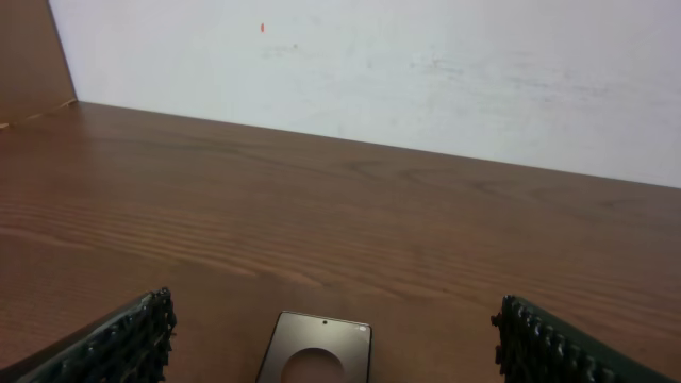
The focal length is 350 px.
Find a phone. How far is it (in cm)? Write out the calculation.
Position in the image: (320, 346)
Endpoints: (268, 347), (370, 347)
Apparent size = 370 - 268 = 102 px
Real size: about 7.7 cm
Distance = focal length * real size / apparent size = 350 * 7.7 / 102 = 26.4 cm
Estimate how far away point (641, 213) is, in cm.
51.2
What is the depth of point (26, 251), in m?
0.316
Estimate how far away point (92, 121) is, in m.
0.566
